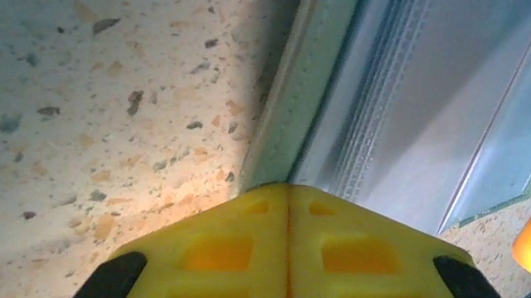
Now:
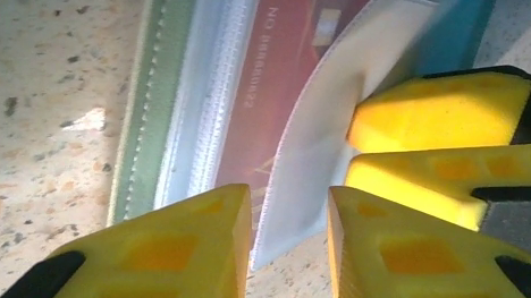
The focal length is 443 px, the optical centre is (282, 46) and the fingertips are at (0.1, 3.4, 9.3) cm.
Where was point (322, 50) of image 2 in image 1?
[491, 46]
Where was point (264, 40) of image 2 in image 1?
[440, 28]
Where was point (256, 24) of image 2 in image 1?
[436, 6]
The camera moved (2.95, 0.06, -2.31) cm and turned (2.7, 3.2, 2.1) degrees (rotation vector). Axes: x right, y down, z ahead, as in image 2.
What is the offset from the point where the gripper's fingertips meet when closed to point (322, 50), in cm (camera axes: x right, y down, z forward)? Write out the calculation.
Match in image 1: (491, 46)
Lens distortion: small
Corrected for the turn = (491, 46) rotated by (-2.7, -3.2, -2.1) degrees = (462, 60)
Parallax in x = 462 - 322 = 140 px
Pixels from centre = 462 - 282 = 180 px
Depth = (focal length × move right - pixels from centre × move ahead) / parallax = (443 × 2.95 - 180 × (-2.31)) / 140 = (1306.85 - (-415.8)) / 140 = 1722.65 / 140 = 12.3 cm
Right of the camera = (x - centre x) × depth / focal length = (322 - 282) × 12.3 / 443 = 1.1 cm
Down from the camera = (y - centre y) × depth / focal length = (50 - 46) × 12.3 / 443 = 0.1 cm
Offset = (right, down, depth) - fingertips = (1.1, 0.1, 12.3) - (0.1, 3.4, 9.3) = (1.0, -3.3, 3.0) cm
Between the fingers? no
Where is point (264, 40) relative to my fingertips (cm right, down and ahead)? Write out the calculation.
Match in image 1: (440, 28)
Lens distortion: small
Corrected for the turn = (440, 28) rotated by (-2.7, -3.2, -2.1) degrees = (412, 44)
Parallax in x = 412 - 264 = 148 px
Pixels from centre = 412 - 282 = 130 px
Depth = (focal length × move right - pixels from centre × move ahead) / parallax = (443 × 2.95 - 130 × (-2.31)) / 148 = (1306.85 - (-300.3)) / 148 = 1607.15 / 148 = 10.9 cm
Right of the camera = (x - centre x) × depth / focal length = (264 - 282) × 10.9 / 443 = -0.4 cm
Down from the camera = (y - centre y) × depth / focal length = (40 - 46) × 10.9 / 443 = -0.1 cm
Offset = (right, down, depth) - fingertips = (-0.4, -0.1, 10.9) - (0.1, 3.4, 9.3) = (-0.5, -3.5, 1.6) cm
Between the fingers? no
